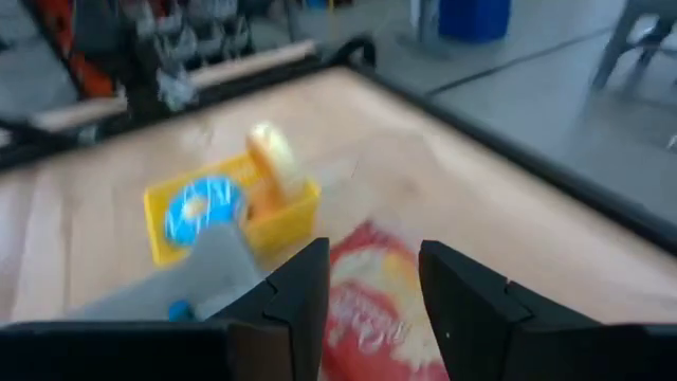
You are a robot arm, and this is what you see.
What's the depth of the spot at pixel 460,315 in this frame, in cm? 7.7
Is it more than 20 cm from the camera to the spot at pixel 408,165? yes
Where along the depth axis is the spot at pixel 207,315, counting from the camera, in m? 0.291
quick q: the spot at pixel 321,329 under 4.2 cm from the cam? no
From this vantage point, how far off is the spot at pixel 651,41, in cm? 208.8
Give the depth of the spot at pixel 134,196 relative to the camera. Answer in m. 0.429
